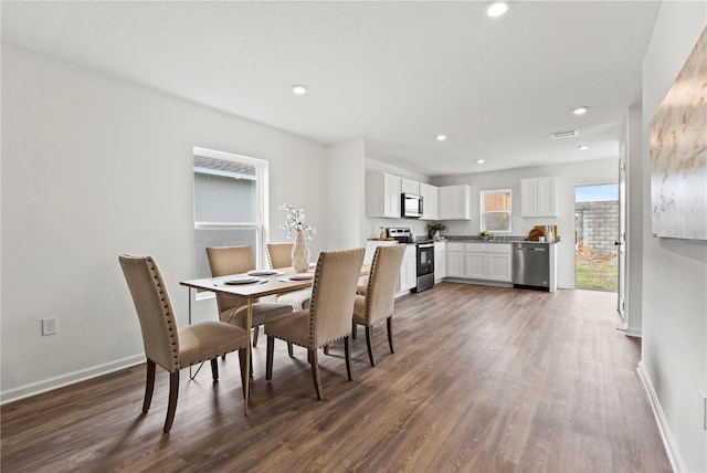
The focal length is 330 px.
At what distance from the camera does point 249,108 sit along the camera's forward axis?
3475 millimetres

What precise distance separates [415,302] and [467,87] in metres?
3.27

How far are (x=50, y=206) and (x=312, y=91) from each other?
225cm

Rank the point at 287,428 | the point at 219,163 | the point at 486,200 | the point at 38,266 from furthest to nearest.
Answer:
the point at 486,200
the point at 219,163
the point at 38,266
the point at 287,428

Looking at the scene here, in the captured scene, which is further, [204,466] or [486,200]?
[486,200]

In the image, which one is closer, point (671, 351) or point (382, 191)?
point (671, 351)

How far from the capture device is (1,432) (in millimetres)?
1910

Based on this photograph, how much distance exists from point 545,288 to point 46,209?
6.85m

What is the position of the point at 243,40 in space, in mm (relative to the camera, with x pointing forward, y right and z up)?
(2236, -742, 1323)

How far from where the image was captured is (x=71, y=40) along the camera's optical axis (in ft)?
7.38

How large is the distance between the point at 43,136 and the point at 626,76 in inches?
180

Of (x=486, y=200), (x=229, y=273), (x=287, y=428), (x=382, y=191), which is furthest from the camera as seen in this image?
(x=486, y=200)

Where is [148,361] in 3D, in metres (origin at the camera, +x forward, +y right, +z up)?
(2.09, -1.29, -0.79)

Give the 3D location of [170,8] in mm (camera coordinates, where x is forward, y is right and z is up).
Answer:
(1923, -1061, 1324)

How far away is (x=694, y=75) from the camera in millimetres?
1186

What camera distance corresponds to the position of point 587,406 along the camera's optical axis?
2.13 meters

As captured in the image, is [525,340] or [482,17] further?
[525,340]

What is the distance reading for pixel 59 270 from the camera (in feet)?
8.17

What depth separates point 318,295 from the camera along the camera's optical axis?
7.22ft

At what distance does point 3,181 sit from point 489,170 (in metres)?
7.19

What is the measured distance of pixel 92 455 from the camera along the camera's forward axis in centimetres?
170

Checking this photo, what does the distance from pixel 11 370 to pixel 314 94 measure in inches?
123

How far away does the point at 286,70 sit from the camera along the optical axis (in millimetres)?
2646
